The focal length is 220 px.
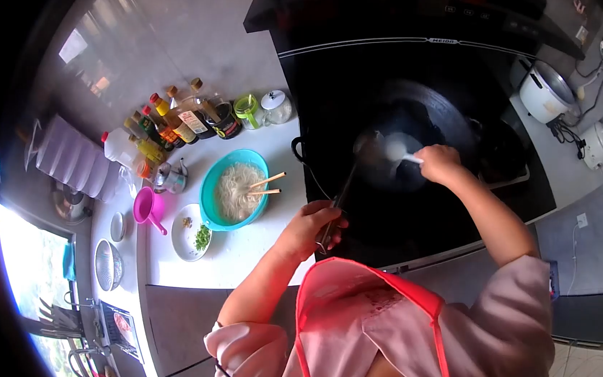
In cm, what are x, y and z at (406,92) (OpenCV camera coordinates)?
(27.6, -26.3, 50.9)

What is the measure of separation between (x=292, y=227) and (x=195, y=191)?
0.59 m

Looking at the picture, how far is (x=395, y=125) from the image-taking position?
555 millimetres

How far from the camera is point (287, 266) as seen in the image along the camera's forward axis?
0.33m

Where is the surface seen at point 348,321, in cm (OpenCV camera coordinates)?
(5.9, 18.6, 26.5)

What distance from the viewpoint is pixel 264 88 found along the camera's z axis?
0.67 meters

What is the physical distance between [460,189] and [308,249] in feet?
0.90

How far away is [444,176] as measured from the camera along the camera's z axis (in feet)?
1.09

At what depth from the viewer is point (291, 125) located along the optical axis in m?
0.72

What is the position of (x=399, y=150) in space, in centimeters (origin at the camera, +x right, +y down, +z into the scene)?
(24.9, -9.7, 52.1)

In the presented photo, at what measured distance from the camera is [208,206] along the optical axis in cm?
59.9

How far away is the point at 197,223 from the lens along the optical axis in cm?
66.3

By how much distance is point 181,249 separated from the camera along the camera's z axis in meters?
0.64

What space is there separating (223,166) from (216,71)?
0.976 ft

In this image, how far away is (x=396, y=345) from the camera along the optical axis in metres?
0.19

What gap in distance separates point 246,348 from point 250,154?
0.50m
